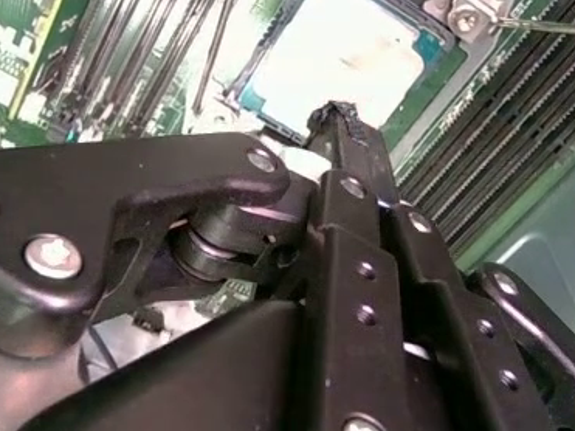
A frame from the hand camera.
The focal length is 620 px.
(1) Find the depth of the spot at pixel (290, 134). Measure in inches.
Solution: Around 8.3 in.
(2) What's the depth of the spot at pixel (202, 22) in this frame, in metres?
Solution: Around 0.192 m.
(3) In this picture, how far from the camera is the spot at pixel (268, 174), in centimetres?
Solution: Around 11.4 cm.
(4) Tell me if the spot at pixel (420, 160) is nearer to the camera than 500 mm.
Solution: Yes.
